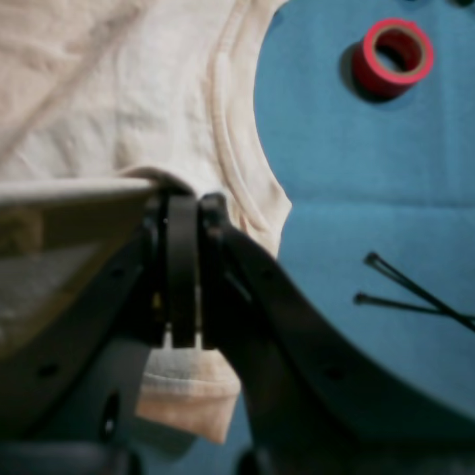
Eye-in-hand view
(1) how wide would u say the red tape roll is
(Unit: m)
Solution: 0.052 m.
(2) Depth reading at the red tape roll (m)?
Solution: 0.239 m.
